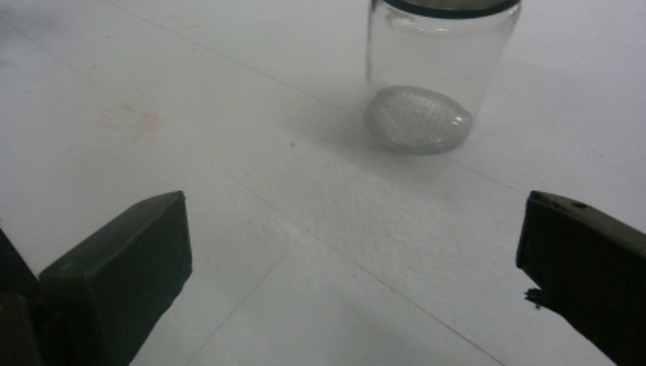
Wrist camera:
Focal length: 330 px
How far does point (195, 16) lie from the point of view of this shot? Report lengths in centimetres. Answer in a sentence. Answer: Measured from the camera, point (195, 16) is 34.8 cm away.
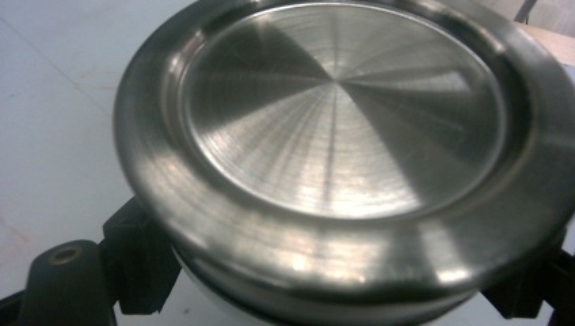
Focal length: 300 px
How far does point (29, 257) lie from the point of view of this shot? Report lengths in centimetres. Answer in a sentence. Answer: Measured from the camera, point (29, 257) is 16.7 cm away.
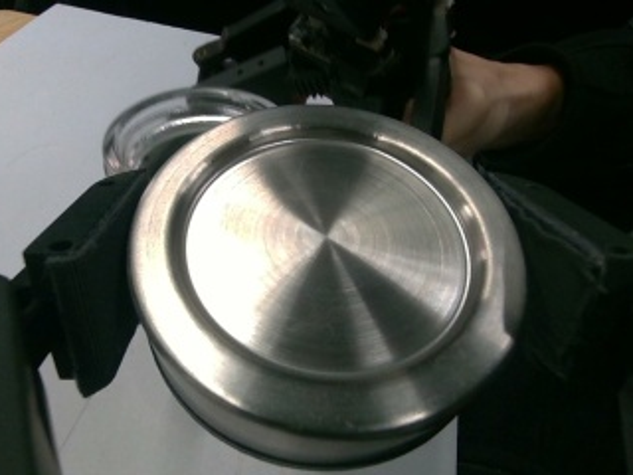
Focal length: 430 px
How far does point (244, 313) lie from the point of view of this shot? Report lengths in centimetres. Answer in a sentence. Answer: Measured from the camera, point (244, 313) is 7.5 cm away.
